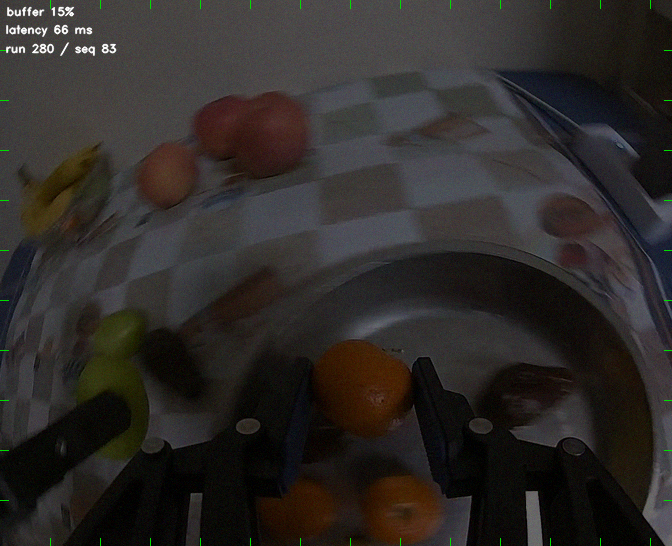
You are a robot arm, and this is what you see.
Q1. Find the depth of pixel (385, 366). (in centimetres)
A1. 10.3 cm.

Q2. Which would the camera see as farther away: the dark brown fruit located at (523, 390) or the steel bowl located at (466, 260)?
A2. The steel bowl.

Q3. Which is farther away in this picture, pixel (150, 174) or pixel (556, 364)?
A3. Pixel (150, 174).

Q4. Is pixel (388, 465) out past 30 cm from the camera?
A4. No.

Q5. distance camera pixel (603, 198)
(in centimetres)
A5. 18.9 cm.

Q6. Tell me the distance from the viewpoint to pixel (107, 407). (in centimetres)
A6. 8.6 cm.

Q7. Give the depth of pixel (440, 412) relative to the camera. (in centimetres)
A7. 8.0 cm.

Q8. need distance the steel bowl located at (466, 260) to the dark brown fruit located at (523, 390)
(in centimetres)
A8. 7.6 cm.

